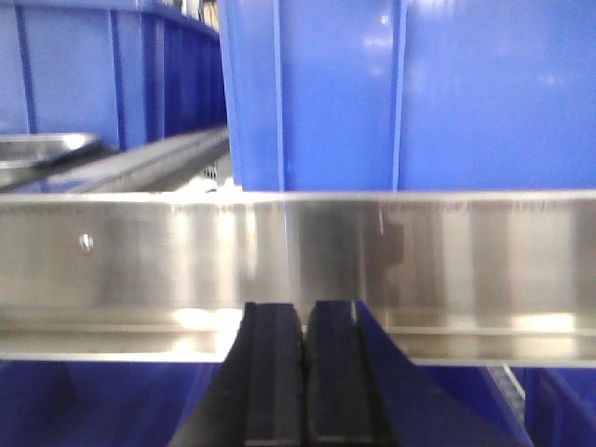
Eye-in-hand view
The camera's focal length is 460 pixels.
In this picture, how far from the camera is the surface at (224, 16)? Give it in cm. 25 centimeters
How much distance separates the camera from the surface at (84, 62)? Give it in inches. 19 inches
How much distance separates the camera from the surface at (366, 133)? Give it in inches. 10 inches
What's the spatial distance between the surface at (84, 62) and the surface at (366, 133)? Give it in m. 0.36 meters
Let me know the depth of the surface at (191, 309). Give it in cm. 24 centimeters
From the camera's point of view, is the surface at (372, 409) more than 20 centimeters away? no
